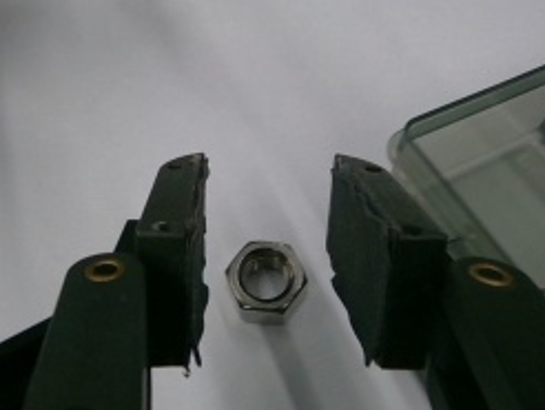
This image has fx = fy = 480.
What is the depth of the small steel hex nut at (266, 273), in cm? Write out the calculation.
Actual span ≈ 2.2 cm
Endpoints: (266, 242), (266, 322)
Span in pixels = 322 - 242 = 80 px
Depth = focal length * actual span / span in pixels = 480 * 2.2 / 80 = 13.2 cm
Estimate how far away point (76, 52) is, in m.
0.21
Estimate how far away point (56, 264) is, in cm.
15.7
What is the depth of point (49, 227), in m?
0.17
